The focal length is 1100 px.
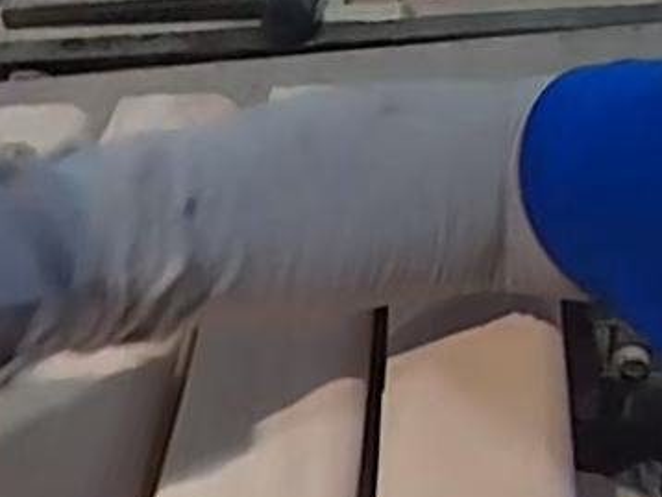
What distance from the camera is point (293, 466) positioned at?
385mm

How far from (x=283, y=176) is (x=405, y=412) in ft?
0.38

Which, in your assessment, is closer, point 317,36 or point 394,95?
point 394,95

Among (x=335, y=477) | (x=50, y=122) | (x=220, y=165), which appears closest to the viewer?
(x=220, y=165)

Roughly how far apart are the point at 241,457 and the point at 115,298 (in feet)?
0.40

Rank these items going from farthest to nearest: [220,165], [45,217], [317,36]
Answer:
1. [317,36]
2. [220,165]
3. [45,217]

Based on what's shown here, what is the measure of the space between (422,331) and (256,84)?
534 millimetres

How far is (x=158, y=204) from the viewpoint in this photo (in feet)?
0.95

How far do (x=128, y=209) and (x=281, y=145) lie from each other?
2.15 inches

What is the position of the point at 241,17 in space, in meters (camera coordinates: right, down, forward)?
(-0.089, -0.230, 1.086)

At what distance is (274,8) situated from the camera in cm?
103.9

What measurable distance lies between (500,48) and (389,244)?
617mm

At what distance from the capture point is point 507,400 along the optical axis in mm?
405

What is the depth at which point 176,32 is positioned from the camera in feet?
3.57

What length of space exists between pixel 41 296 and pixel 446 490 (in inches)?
6.76

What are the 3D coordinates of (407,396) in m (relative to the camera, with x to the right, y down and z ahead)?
(0.027, 0.053, 0.397)

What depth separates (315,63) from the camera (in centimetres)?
92.0

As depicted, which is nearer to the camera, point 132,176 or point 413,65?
point 132,176

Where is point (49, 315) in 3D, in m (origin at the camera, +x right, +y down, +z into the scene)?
(-0.066, 0.016, 0.257)

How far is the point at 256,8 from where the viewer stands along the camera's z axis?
3.518 ft

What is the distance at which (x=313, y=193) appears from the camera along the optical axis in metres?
0.32

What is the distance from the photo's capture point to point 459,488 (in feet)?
1.22
